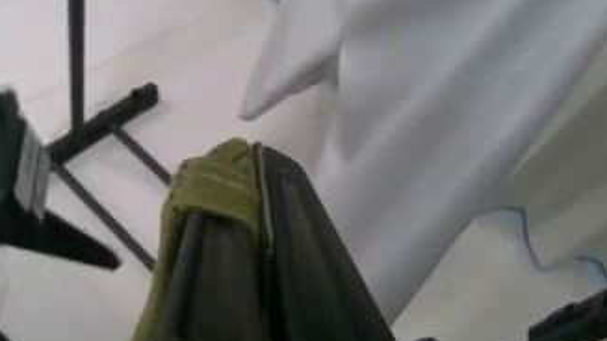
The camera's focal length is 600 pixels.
* **foreground pick, the surface at (162, 36) vs the surface at (104, 113):** The surface at (104, 113)
* **the surface at (130, 69) z distance from camera:** 125 cm
* **line length the surface at (30, 75) to the surface at (104, 113):** 19 cm
* **the surface at (240, 91) distance from lens:** 131 cm
